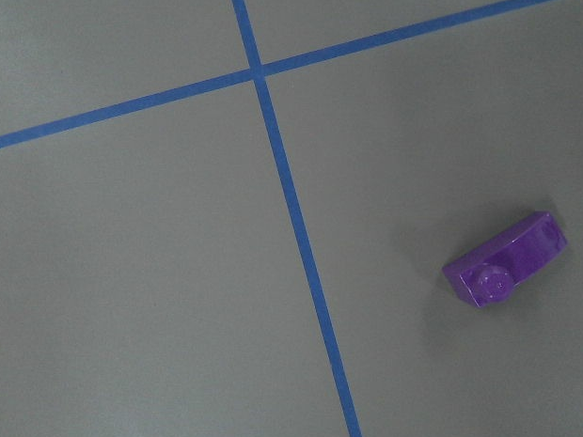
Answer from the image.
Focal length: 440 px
(1) What's the spatial distance between the point at (219, 414) and the point at (359, 369)? In centimetres, please. Reply in plain English.
Solution: Just about 13cm.
(2) How far off is the point at (137, 180) from whoever took this picture? In centimetres, please. Reply in plain English.
Solution: About 37cm from the camera.
(3) Estimate how far from the lens the point at (105, 123) is. In centimetres, please. Reply in plain English.
Solution: Roughly 37cm.
(4) Find the distance between the point at (219, 414) and the camera. In centimetres, please. Reply in plain English.
Solution: Close to 37cm.
(5) How far back from the lens is the point at (324, 7)? In centimetres, please. Reply in plain English.
Solution: 37cm or so.
(6) How far is the point at (377, 195) from the point at (105, 123)? In centimetres, please. Reply in plain English.
Solution: I'd say 24cm.
(7) Along the viewing direction, how far away is the point at (359, 369)? In centimetres, please. Reply in plain English.
Solution: Depth: 37cm.
(8) Please report the distance between the lens and the point at (475, 271). In centimetres, please. Reply in plain English.
Solution: 33cm.
